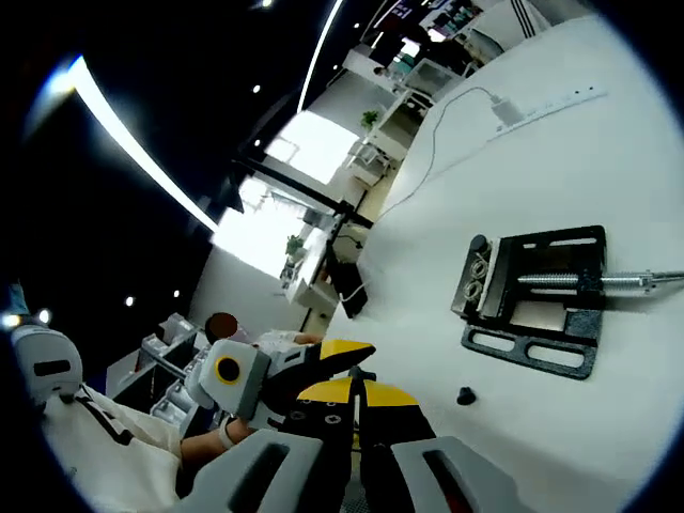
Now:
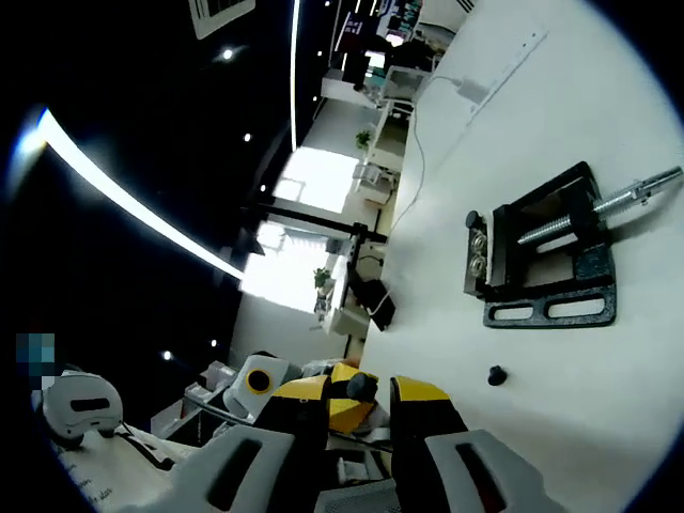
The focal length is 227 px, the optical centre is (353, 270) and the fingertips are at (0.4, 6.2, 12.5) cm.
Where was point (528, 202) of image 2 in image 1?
[534, 241]
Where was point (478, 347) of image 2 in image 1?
[450, 363]
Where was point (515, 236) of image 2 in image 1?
[517, 274]
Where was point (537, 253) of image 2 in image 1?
[530, 292]
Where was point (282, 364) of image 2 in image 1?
[251, 352]
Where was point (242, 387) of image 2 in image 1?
[211, 374]
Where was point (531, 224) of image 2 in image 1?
[534, 266]
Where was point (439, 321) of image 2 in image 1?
[413, 326]
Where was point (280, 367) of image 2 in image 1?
[249, 355]
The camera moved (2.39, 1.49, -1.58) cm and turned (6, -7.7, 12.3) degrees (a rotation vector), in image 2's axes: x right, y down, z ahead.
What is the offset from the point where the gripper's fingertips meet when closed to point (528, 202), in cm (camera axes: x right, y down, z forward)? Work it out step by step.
In image 1: (534, 241)
Lens distortion: significant, but it mostly cancels in the depth
With the camera's turn undone = (534, 241) rotated by (-6, 7.7, -12.3) degrees = (576, 217)
Parallax in x = 576 − 528 = 48 px
Pixels from centre = 576 − 353 = 223 px
Depth = (focal length × move right − pixels from centre × move ahead) / parallax = (227 × 2.39 − 223 × (-1.58)) / 48 = (542.53 − (-352.34)) / 48 = 894.87 / 48 = 18.6 cm
Right of the camera ≈ 19.2 cm
Down from the camera ≈ -7.4 cm
Offset = (right, down, depth) − fingertips = (19.2, -7.4, 18.6) − (0.4, 6.2, 12.5) = (18.8, -13.6, 6.1) cm
Between the fingers? no
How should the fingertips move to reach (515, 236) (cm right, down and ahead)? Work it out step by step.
In image 1: (517, 274)
Lens distortion: significant, but it mostly cancels in the depth
With the camera's turn undone = (517, 274) rotated by (-6, 7.7, -12.3) degrees = (568, 257)
Parallax in x = 568 − 515 = 53 px
Pixels from centre = 568 − 353 = 215 px
Depth = (focal length × move right − pixels from centre × move ahead) / parallax = (227 × 2.39 − 215 × (-1.58)) / 53 = (542.53 − (-339.7)) / 53 = 882.23 / 53 = 16.6 cm
Right of the camera ≈ 14.7 cm
Down from the camera ≈ -3.1 cm
Offset = (right, down, depth) − fingertips = (14.7, -3.1, 16.6) − (0.4, 6.2, 12.5) = (14.3, -9.3, 4.1) cm
Between the fingers? no
